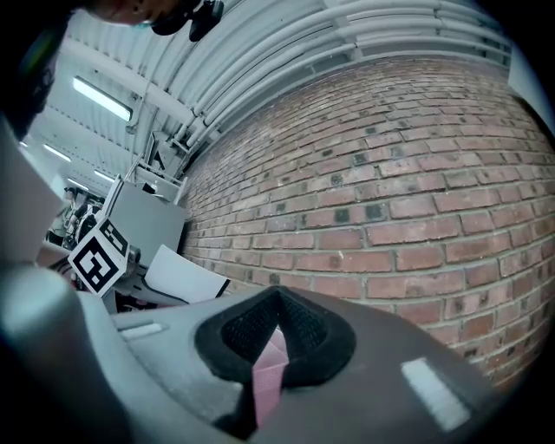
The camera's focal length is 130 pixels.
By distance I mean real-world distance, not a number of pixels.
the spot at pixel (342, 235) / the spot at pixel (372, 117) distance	18.3 inches
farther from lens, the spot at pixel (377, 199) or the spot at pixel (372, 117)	the spot at pixel (372, 117)
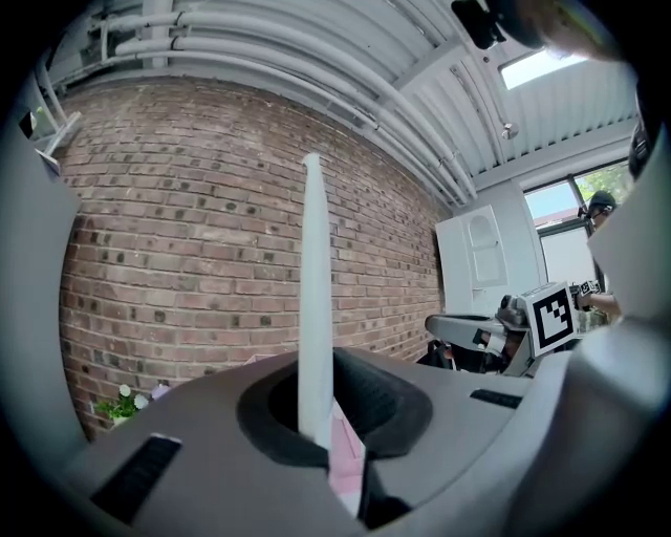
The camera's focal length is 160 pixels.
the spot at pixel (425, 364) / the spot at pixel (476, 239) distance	44.3 inches
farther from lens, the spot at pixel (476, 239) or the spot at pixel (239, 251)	the spot at pixel (476, 239)
